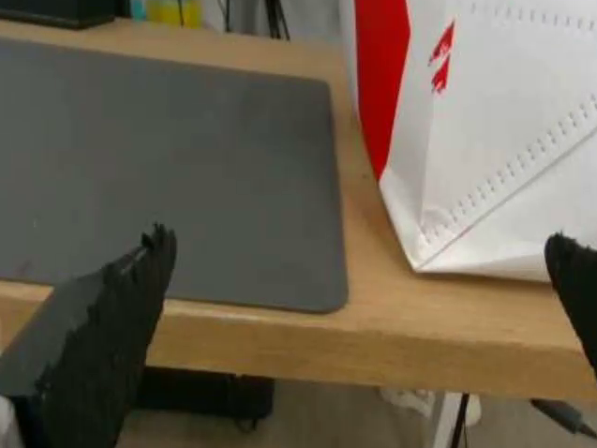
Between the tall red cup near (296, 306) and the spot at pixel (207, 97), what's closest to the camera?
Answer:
no tall red cup in this image
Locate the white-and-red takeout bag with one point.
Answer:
(589, 88)
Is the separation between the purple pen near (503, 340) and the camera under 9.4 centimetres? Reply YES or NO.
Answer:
not in view
